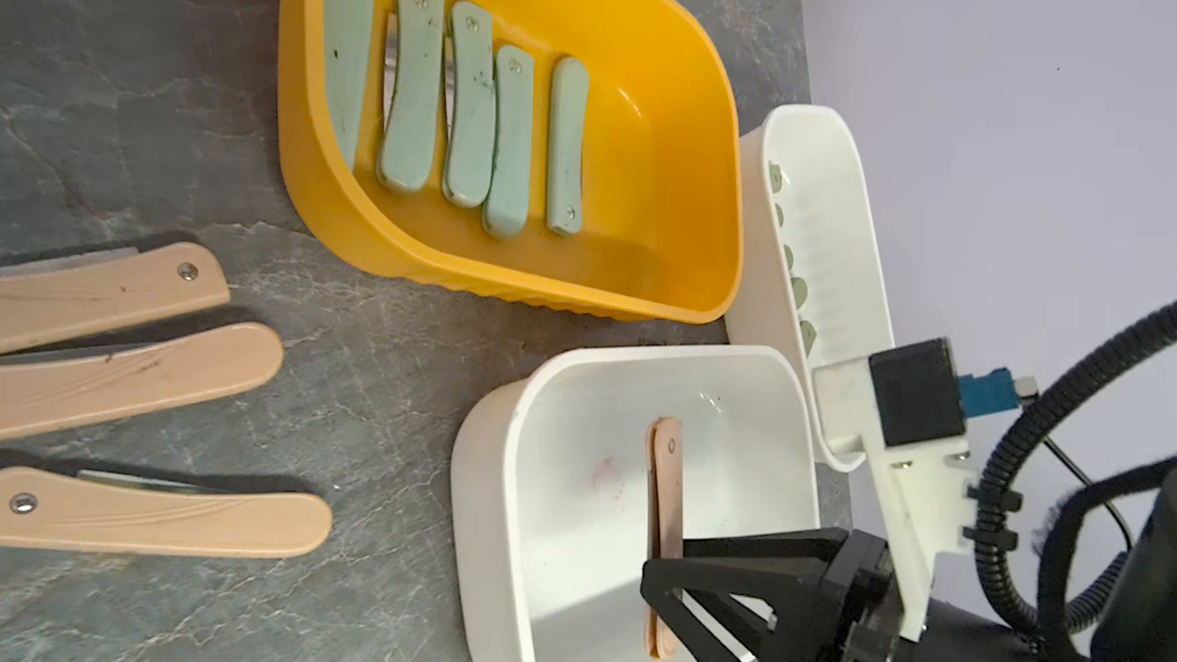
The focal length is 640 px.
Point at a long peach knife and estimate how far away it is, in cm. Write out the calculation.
Pixel: (17, 396)
Opposite edges: (80, 350), (92, 422)
Size in pixels = sqrt((92 - 80)^2 + (422 - 350)^2) = 73 px
Actual size ≈ 2.2 cm
Distance from the camera = focal length * actual size / size in pixels = 640 * 2.2 / 73 = 19.3 cm
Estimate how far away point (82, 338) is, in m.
0.203
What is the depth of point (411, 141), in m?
0.285
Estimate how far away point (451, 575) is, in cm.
29.7
